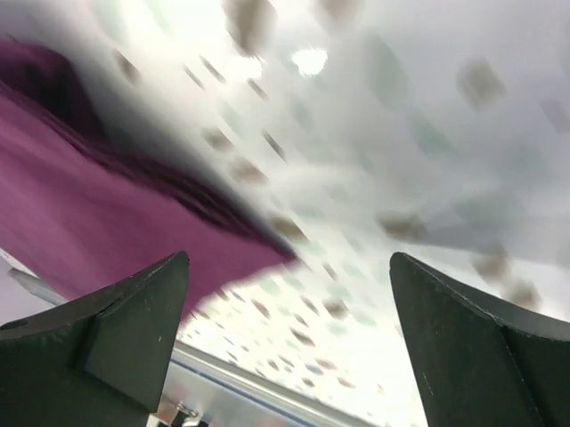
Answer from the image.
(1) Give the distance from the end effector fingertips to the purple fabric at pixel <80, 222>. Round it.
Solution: Around 6 inches to the purple fabric at pixel <80, 222>.
